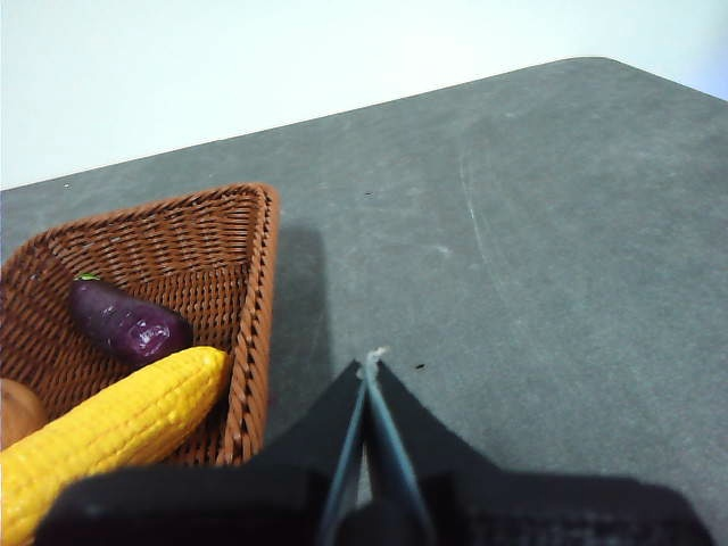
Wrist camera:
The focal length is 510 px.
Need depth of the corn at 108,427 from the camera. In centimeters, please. About 21.7cm
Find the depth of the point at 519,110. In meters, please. About 0.601m
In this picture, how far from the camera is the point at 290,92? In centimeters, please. About 70.1cm
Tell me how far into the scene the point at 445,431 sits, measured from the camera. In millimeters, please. About 92mm
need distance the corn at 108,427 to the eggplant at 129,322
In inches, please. About 3.0in
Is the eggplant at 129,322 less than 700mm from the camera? Yes
